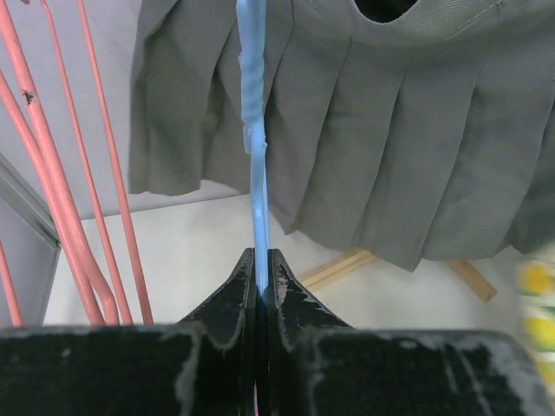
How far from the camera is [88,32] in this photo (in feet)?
1.380

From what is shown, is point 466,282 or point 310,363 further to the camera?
point 466,282

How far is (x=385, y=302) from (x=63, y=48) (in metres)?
0.523

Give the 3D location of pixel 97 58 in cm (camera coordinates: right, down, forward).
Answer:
(-21.8, -18.1, 44.6)

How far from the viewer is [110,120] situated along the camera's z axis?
51.5 cm

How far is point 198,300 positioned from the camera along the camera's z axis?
21.70 inches

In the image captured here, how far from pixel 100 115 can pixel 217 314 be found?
0.505 meters

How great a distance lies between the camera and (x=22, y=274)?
0.573 meters

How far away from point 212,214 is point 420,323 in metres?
0.364

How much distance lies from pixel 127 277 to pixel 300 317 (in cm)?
56.5

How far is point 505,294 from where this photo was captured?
0.523 metres

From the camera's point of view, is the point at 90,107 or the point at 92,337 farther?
the point at 90,107

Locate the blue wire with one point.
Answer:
(255,130)

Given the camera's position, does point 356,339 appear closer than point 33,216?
Yes

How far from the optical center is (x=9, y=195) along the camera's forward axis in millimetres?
554

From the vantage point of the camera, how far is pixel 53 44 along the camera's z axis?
426 millimetres

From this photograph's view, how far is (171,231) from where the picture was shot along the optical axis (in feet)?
2.067

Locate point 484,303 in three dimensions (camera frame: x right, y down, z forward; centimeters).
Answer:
(28.3, 13.2, 51.7)
